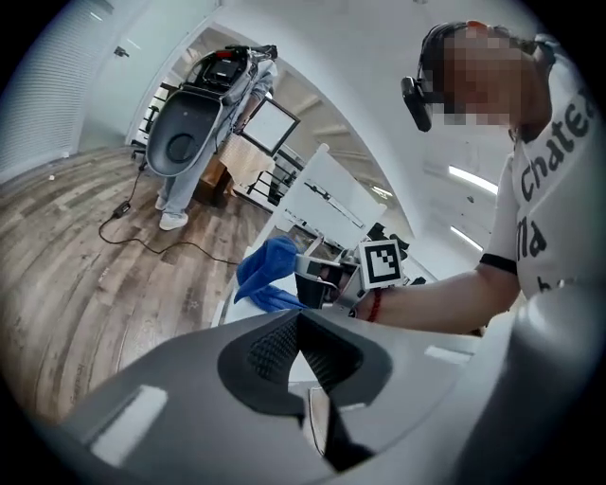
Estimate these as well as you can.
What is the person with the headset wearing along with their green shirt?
The shirt is white, not green.
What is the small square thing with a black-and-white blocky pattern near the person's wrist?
A fiducial marker tag
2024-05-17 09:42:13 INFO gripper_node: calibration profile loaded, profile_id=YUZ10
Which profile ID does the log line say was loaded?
The log line says the profile ID is YUZ10.
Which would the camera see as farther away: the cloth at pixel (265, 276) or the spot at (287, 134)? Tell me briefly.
The spot at (287, 134) is the more distant one.
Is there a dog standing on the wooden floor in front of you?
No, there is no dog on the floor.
